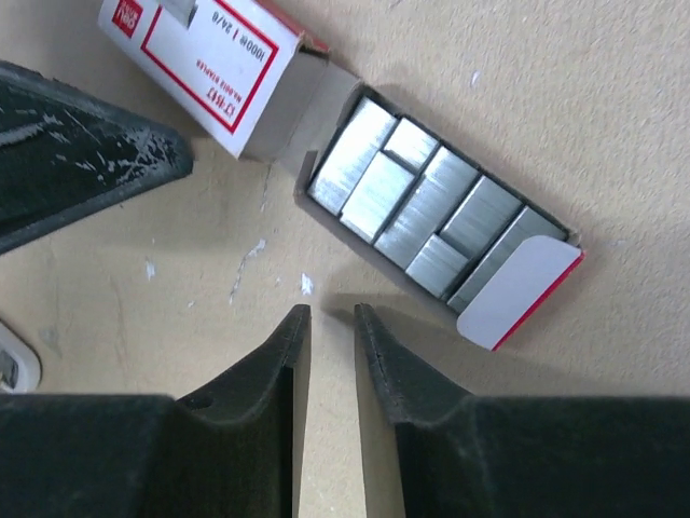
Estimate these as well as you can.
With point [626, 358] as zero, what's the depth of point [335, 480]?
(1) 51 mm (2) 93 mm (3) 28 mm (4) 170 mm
1
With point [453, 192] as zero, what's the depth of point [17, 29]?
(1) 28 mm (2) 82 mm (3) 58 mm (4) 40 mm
3
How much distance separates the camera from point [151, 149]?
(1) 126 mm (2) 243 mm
1
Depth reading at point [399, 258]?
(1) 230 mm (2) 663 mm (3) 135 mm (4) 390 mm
3
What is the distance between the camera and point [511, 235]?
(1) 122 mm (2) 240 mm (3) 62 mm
1
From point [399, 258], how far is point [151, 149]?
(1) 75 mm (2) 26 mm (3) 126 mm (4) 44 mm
1
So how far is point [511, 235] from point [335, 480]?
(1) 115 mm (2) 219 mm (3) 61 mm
1
